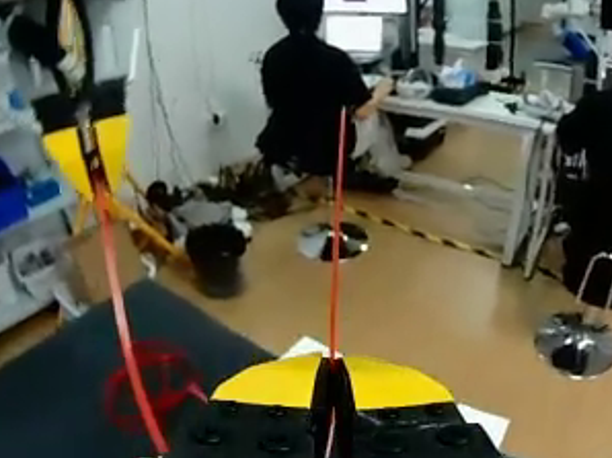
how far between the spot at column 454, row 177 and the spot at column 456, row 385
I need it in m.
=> approx. 1.795m
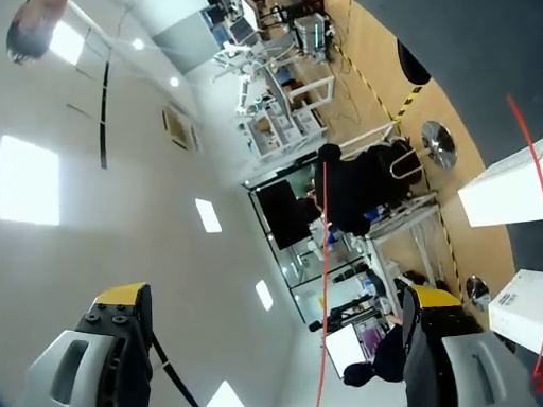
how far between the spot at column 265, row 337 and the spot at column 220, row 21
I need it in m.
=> approx. 6.864m
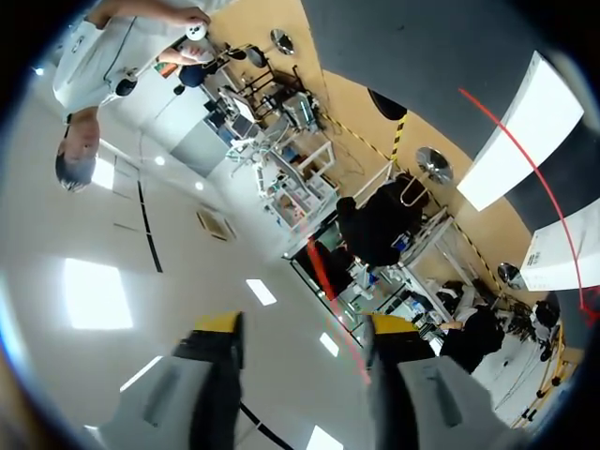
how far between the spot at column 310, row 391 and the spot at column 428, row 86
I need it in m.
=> approx. 3.246m
